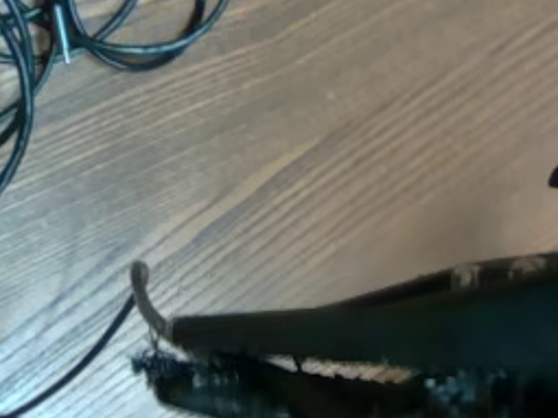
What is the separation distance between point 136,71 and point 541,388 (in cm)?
30.4

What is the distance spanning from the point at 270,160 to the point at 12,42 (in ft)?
0.57

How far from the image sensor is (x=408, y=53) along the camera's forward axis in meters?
0.48

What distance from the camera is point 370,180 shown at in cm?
48.7

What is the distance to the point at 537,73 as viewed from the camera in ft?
1.82

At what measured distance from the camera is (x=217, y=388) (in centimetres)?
11.3

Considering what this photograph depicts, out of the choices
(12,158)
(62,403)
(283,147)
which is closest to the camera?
(12,158)

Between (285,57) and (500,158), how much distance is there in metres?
0.20

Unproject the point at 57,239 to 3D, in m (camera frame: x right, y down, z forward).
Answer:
(-0.120, 0.017, 0.376)

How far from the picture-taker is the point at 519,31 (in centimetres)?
53.4

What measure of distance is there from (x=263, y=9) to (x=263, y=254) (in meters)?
0.15

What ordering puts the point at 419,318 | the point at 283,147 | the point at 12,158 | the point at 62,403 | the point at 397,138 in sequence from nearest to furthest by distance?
the point at 419,318, the point at 12,158, the point at 62,403, the point at 283,147, the point at 397,138

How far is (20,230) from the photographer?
1.190ft

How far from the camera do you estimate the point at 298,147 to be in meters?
0.45

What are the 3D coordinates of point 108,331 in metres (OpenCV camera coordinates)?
(-0.099, 0.070, 0.404)

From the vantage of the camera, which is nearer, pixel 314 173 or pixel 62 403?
pixel 62 403

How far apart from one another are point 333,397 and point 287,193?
34.5 cm

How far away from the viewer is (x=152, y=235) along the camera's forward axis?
406 mm

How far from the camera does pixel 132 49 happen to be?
13.99 inches

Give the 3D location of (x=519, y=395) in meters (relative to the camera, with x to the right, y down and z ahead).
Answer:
(0.035, 0.027, 0.112)

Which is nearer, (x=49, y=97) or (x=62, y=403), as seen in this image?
(x=49, y=97)

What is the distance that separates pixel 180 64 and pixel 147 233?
0.10m
